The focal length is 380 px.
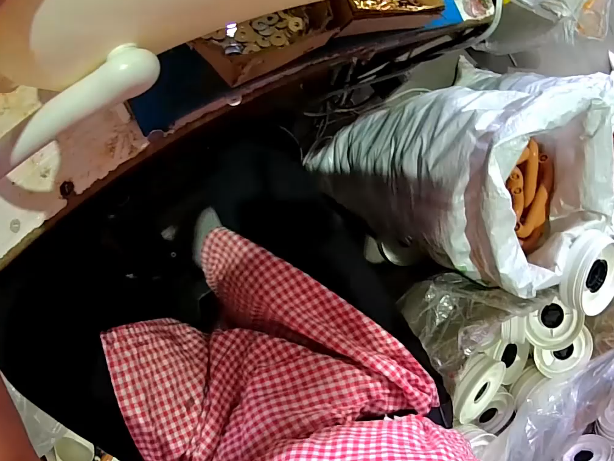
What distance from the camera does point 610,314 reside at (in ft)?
2.40

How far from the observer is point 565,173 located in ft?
2.11

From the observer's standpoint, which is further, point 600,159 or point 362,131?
point 362,131

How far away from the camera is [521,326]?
0.72 m

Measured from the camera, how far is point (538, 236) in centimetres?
72.5

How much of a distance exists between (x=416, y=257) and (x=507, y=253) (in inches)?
21.70

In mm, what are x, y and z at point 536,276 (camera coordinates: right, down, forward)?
(401, 66, 567)

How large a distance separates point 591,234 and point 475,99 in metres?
0.34

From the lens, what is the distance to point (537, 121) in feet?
1.51

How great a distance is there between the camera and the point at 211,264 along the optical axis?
47.3 centimetres

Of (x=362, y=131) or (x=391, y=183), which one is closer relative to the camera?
(x=391, y=183)

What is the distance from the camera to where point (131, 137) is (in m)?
0.30

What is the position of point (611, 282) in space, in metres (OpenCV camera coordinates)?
(0.647, 0.078, 0.599)

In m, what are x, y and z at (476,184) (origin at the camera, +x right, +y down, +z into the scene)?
(0.255, -0.078, 0.528)

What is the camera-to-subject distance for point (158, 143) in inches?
12.08

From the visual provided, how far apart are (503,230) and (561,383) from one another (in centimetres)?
55.2

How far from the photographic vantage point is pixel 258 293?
422mm

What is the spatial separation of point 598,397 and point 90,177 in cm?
119.1

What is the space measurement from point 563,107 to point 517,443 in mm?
698

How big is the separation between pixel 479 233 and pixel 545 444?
0.60 metres
